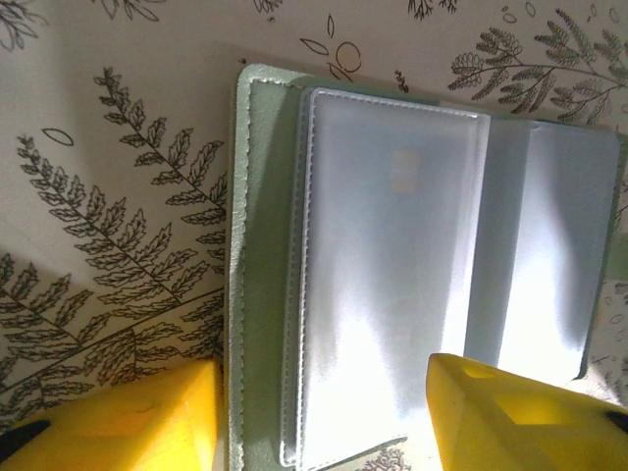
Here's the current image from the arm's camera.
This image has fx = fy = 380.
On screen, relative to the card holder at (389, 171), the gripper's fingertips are lower.
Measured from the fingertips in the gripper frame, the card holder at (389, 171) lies 2 centimeters right, 4 centimeters up and 2 centimeters forward.
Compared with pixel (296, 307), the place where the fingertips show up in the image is lower.
